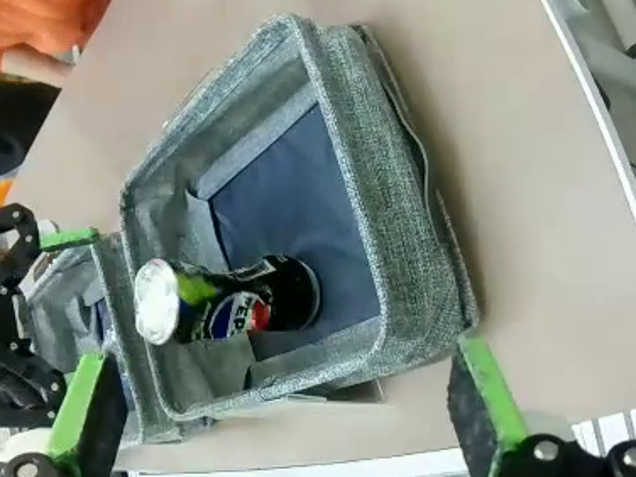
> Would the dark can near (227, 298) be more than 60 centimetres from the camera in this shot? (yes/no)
No
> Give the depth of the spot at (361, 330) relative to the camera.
42.5 centimetres or so.
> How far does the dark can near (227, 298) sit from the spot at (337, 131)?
Best guess: 15.6 centimetres.
